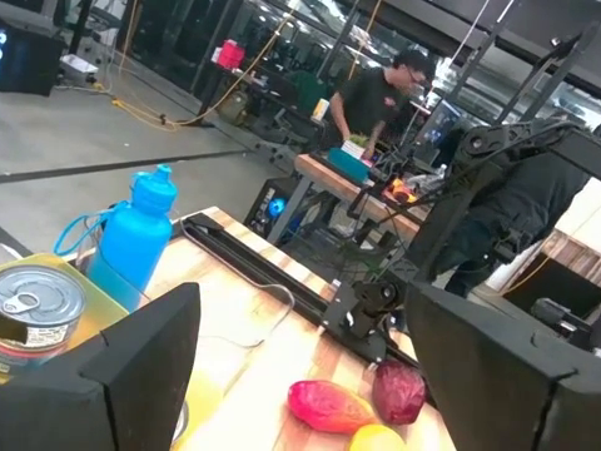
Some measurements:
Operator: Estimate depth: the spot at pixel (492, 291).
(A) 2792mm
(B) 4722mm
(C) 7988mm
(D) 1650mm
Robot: (B) 4722mm
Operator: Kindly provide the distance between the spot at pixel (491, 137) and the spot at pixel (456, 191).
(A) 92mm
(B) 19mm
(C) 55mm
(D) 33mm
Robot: (A) 92mm
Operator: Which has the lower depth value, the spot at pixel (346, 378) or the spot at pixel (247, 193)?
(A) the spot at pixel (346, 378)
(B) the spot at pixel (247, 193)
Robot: (A) the spot at pixel (346, 378)
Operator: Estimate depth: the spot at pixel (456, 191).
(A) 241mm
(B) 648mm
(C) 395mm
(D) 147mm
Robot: (B) 648mm
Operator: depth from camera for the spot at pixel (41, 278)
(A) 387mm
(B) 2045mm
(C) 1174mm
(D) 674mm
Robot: (A) 387mm
